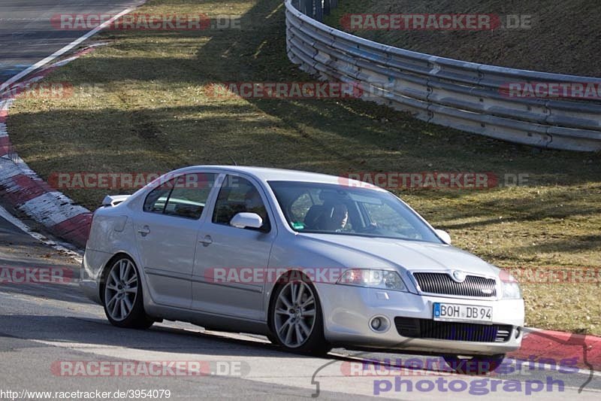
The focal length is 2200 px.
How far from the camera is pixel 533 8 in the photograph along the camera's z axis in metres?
46.9

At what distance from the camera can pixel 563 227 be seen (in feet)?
90.0

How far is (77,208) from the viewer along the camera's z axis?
1224 inches

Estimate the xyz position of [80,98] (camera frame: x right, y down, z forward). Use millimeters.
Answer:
(-4627, -2144, 46250)

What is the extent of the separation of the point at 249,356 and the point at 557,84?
1838 cm

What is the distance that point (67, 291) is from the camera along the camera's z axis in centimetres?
2347

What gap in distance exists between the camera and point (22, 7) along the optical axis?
76562 mm

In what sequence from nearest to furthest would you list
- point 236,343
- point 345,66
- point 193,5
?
point 236,343 < point 345,66 < point 193,5

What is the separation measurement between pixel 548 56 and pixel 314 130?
4774 mm

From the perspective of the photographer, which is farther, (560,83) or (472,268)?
(560,83)

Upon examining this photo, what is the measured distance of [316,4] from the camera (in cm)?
6047

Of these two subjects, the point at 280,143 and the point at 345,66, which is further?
the point at 345,66

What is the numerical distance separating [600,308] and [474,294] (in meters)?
4.72

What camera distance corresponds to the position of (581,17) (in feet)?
141

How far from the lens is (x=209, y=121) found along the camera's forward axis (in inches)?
1654

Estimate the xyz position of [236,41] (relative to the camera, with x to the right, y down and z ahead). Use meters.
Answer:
(-1.78, -4.39, 61.06)

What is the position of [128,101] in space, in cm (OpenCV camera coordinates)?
(-358, -204, 4575)

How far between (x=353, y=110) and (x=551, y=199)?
13.1 m

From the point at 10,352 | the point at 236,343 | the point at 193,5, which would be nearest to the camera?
the point at 10,352

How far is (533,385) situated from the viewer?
1578 centimetres

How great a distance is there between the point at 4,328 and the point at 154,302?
1627 mm

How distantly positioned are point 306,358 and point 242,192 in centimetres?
266

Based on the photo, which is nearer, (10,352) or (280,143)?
(10,352)
